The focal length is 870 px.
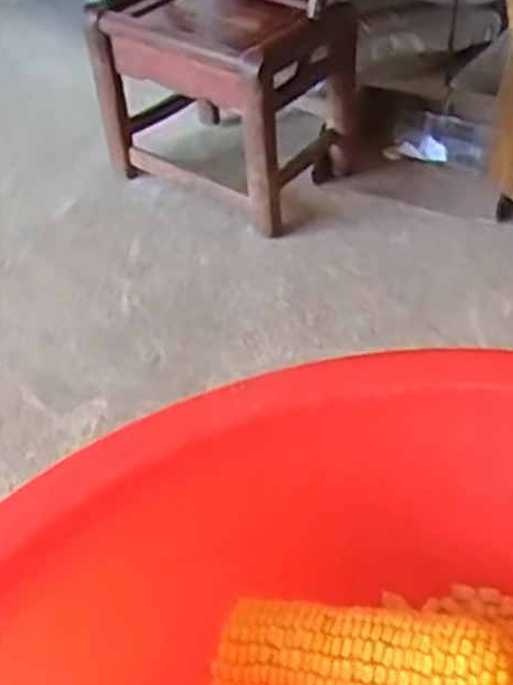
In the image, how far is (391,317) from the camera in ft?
3.920

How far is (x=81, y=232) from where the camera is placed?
1347mm

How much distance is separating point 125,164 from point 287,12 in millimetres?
386

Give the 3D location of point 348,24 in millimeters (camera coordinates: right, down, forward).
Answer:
(132, -460, 1229)

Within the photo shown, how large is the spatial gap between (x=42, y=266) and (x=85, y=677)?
3.067ft

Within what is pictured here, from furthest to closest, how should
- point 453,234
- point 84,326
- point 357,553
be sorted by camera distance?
point 453,234 → point 84,326 → point 357,553

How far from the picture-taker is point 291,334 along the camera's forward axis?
120.5 cm

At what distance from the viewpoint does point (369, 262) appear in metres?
1.286

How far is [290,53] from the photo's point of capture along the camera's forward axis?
1254mm

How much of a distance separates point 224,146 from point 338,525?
1232 mm

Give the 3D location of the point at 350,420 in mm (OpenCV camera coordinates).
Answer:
(47, 38, 433)

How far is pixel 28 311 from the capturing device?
120.6 cm

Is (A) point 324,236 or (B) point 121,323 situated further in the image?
(A) point 324,236

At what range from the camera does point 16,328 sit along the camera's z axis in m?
1.180

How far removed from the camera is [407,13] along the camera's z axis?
1.640 m

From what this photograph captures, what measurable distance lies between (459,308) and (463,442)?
2.526ft

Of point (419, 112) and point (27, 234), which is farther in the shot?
point (419, 112)

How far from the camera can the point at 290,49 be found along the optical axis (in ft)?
4.108

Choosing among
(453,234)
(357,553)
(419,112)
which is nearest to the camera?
(357,553)

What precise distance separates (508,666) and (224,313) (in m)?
0.873

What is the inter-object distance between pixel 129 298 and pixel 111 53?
0.398 meters

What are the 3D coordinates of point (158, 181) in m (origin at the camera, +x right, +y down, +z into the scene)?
(-0.162, -0.267, 1.438)

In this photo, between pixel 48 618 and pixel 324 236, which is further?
pixel 324 236
